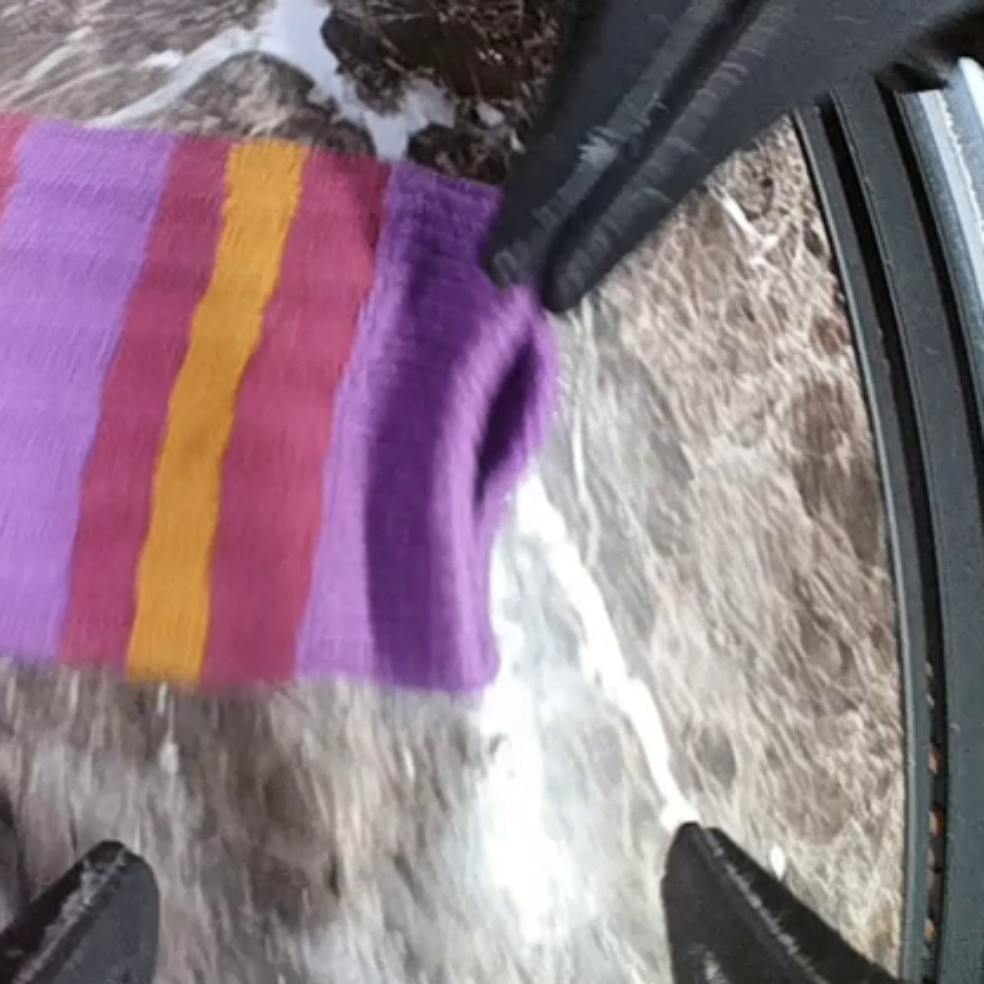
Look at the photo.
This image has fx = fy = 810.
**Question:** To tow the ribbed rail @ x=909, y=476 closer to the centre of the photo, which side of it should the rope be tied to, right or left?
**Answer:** left

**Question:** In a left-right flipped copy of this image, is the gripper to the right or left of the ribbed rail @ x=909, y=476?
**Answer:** right

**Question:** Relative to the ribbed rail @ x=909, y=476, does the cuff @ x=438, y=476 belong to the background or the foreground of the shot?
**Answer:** the foreground

